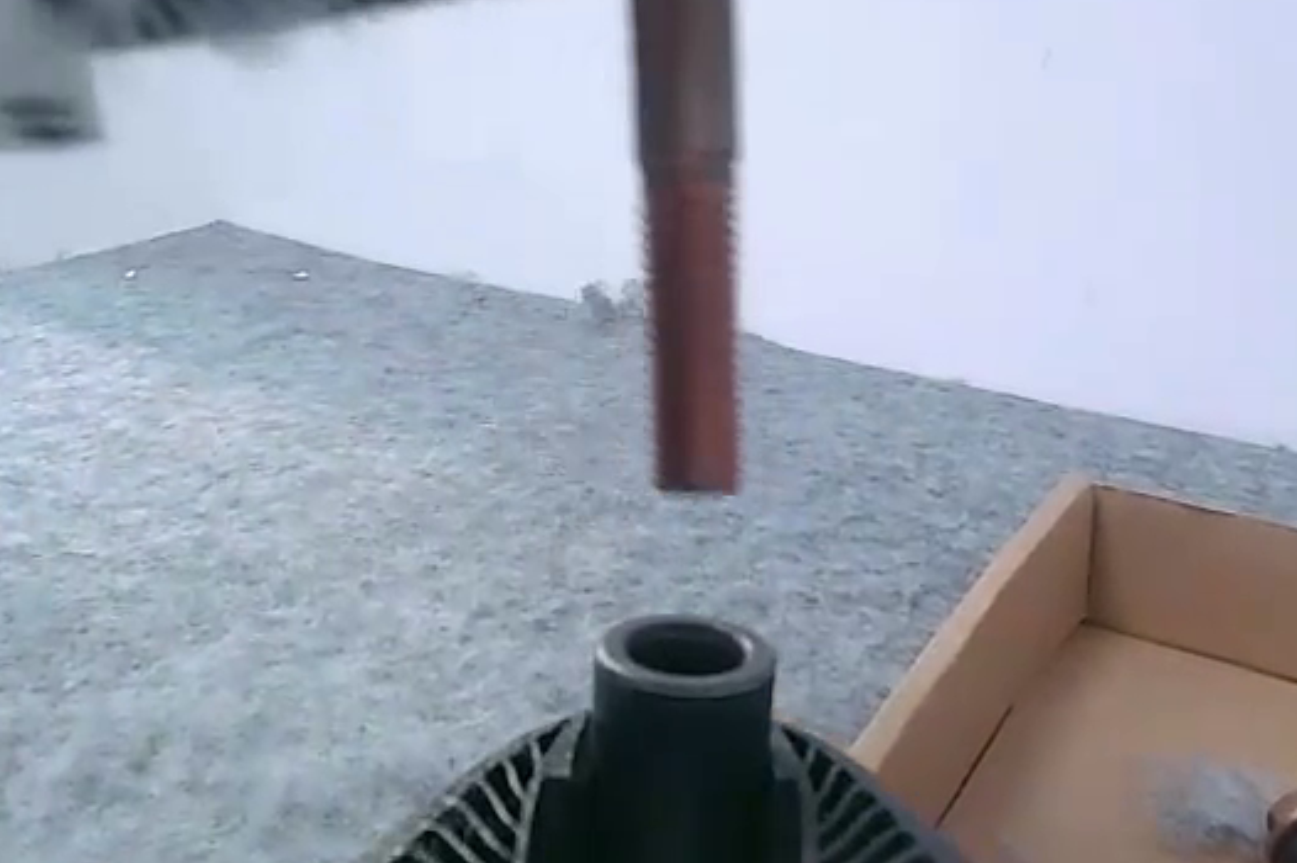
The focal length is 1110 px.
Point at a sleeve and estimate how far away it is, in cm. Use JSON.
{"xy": [674, 802], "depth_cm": 11.4}
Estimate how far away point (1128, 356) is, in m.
0.411
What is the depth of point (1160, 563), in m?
0.267
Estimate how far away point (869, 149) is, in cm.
43.2
